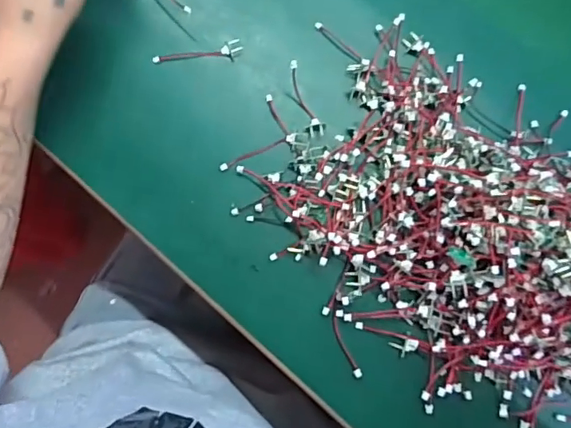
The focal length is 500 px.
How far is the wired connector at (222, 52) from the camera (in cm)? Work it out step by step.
Endpoints: (154, 63), (242, 45)
Real span ≈ 7.0 cm
Span in the image = √((242 - 154)² + (63 - 45)²) = 90 px
Depth = focal length × real span / span in the image = 500 × 7.0 / 90 = 38.9 cm
